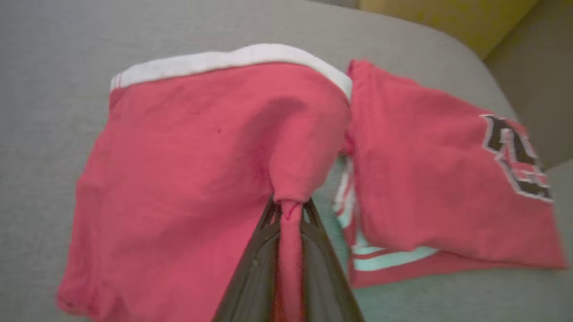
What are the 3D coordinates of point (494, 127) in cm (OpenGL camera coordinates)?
(19.5, 4.8, -20.0)

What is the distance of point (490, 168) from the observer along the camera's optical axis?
178 millimetres

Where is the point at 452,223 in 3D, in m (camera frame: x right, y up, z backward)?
(0.123, -0.033, -0.161)

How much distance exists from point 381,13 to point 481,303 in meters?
0.520

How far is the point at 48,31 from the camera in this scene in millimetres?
223

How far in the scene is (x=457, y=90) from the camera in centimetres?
28.7

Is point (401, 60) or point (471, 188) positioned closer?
point (471, 188)

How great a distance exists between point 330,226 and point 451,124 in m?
0.146

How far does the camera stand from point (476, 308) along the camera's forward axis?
0.161 meters

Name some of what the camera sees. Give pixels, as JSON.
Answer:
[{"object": "red cloth", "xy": [202, 170]}]

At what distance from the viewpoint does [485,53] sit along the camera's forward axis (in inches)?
18.54

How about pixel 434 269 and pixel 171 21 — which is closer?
pixel 434 269

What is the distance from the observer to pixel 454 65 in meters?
0.324

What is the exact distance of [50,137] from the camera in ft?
0.552

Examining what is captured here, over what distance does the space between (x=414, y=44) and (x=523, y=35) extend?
12.60 inches

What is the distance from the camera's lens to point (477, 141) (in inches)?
7.61

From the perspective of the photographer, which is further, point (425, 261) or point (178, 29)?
point (178, 29)

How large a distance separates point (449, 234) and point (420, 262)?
0.097 feet
